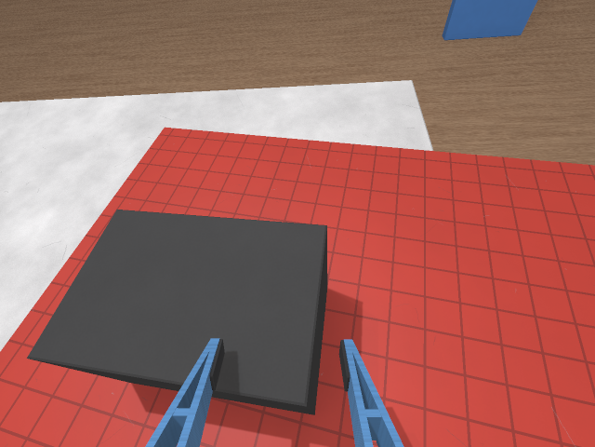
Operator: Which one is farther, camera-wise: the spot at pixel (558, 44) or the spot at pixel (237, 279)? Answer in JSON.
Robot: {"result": "spot at pixel (558, 44)"}
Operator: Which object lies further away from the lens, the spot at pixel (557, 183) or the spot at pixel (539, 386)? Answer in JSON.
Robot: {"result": "spot at pixel (557, 183)"}
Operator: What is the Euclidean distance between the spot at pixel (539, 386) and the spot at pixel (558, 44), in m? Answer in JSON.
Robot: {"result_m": 2.114}
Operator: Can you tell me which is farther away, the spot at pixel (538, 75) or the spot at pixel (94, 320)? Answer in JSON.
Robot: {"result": "spot at pixel (538, 75)"}
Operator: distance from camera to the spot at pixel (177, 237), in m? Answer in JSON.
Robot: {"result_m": 0.146}
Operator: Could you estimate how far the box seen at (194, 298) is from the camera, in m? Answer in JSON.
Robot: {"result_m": 0.127}
